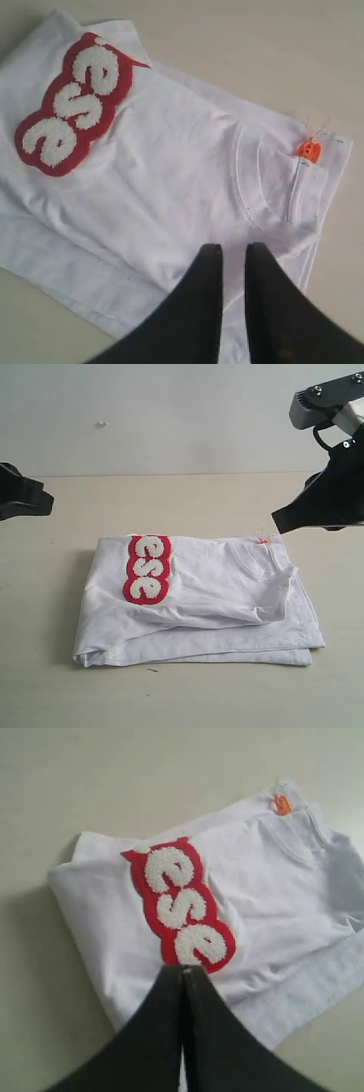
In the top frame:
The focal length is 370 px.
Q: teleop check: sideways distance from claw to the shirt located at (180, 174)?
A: I'd say 4.3 cm left.
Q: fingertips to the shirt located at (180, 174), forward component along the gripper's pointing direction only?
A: Approximately 19.8 cm.
